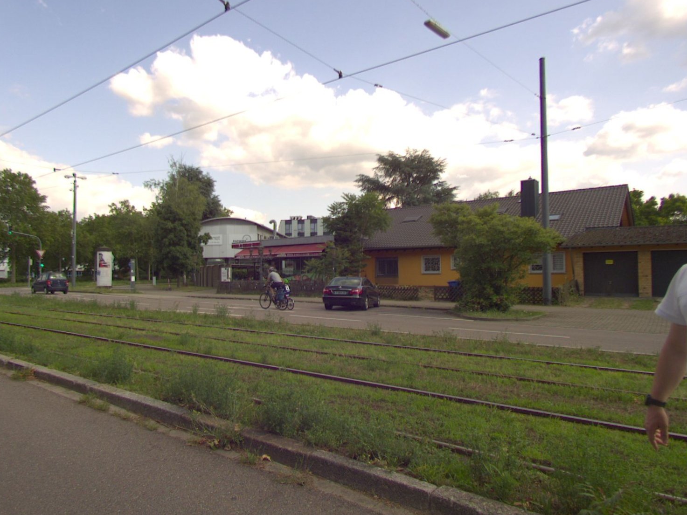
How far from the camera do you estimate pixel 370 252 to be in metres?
35.5

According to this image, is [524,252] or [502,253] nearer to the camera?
[524,252]

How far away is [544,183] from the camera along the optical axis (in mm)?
22214

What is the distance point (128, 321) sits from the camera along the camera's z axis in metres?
14.0

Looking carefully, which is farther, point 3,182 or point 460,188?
point 3,182

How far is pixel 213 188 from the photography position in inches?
2936

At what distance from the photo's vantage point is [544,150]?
879 inches

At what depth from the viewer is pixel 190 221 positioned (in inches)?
1686

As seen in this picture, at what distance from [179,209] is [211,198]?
102 feet

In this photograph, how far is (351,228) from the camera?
32.8m

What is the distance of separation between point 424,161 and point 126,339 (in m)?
54.8

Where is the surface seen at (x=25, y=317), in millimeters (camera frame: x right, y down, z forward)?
(-11083, 2052, 15227)

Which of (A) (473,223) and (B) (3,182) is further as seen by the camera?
(B) (3,182)

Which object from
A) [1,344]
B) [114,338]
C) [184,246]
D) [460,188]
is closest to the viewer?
[1,344]

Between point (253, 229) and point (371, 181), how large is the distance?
18.4 meters

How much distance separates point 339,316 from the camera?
1715cm

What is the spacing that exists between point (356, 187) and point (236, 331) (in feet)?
183

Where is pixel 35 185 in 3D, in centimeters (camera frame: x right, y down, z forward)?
(-5109, -1165, 7260)

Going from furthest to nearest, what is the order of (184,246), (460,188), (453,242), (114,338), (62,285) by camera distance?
(460,188) → (184,246) → (62,285) → (453,242) → (114,338)

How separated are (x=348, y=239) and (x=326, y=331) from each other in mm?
21901

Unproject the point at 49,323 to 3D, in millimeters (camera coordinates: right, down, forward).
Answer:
(-8941, 1963, 13371)

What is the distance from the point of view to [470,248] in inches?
717

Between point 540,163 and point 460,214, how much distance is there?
16.8 ft
